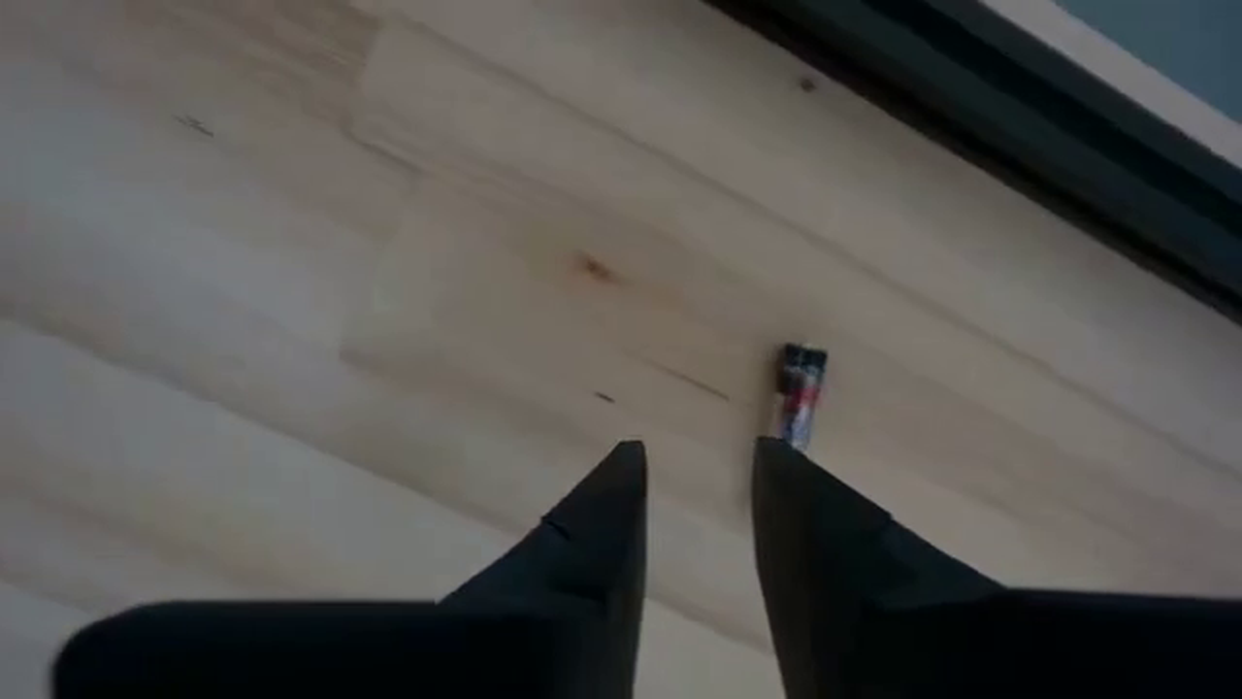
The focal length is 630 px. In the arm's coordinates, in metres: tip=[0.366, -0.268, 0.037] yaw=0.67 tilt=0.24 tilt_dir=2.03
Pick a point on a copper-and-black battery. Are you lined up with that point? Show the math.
Copper-and-black battery: pixel (804, 362)
Going straight down, the gripper lands at: (660, 409)
Error right in the image ≈ 0.034 m
Error up in the image ≈ 0.011 m
Image right, in the arm's axes = (cos(yaw), sin(yaw)) = (cos(0.67), sin(0.67)) = (0.784, 0.621)
Image up, in the arm's axes = (-sin(yaw), cos(yaw)) = (-0.621, 0.784)
Move = error right × image right + error up × image up = 0.034 × (0.784, 0.621) + 0.011 × (-0.621, 0.784) = (0.020, 0.030) m
Goal = tip + move = (0.366, -0.268) + (0.020, 0.030) = (0.386, -0.238) m
Distance to move = √(0.020² + 0.030²) = 0.036 m
Lined up (within 0.02 m)? 0.036 ≥ 0.02, so no
